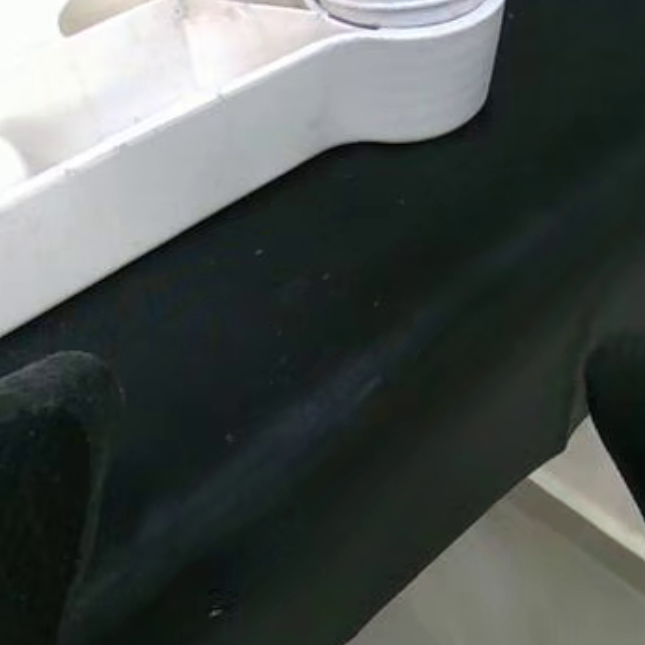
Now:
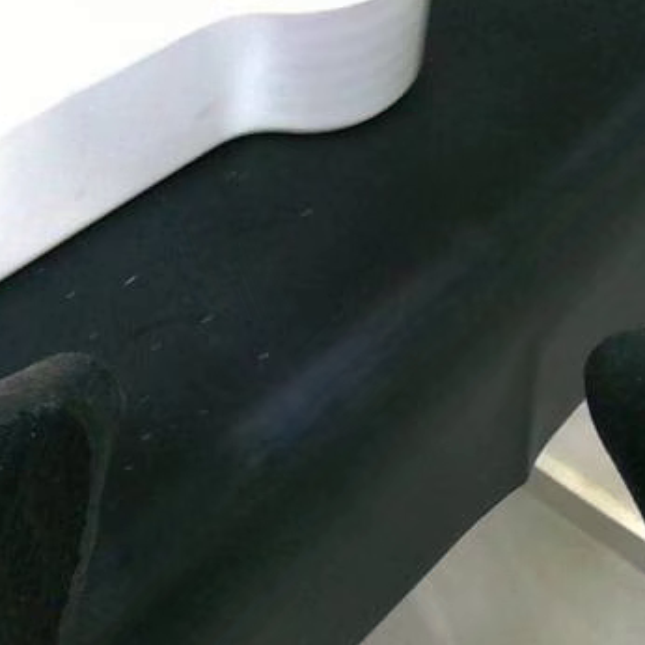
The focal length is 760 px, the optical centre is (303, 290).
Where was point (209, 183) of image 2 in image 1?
[313, 183]
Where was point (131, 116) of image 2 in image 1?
[256, 124]
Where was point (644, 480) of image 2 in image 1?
on the gripper
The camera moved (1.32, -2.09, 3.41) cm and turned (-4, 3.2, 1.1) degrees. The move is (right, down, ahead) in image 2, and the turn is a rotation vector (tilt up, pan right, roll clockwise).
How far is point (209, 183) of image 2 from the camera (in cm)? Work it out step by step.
Same point in image 1: (313, 183)
Lens distortion: small
Corrected for the turn = (313, 183) rotated by (4, -3.2, -1.1) degrees = (268, 128)
Parallax in x = 268 - 209 = 59 px
Pixels from centre = 268 - 303 = -35 px
Depth = (focal length · move right - pixels from centre · move ahead) / parallax = (760 · 1.32 - (-35) · 3.41) / 59 = (1003.2 - (-119.35)) / 59 = 1122.55 / 59 = 19.0 cm
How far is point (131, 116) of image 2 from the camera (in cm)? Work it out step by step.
Same point in image 1: (256, 124)
Lens distortion: small
Corrected for the turn = (256, 124) rotated by (4, -3.2, -1.1) degrees = (208, 68)
Parallax in x = 208 - 131 = 77 px
Pixels from centre = 208 - 303 = -95 px
Depth = (focal length · move right - pixels from centre · move ahead) / parallax = (760 · 1.32 - (-95) · 3.41) / 77 = (1003.2 - (-323.95)) / 77 = 1327.15 / 77 = 17.2 cm
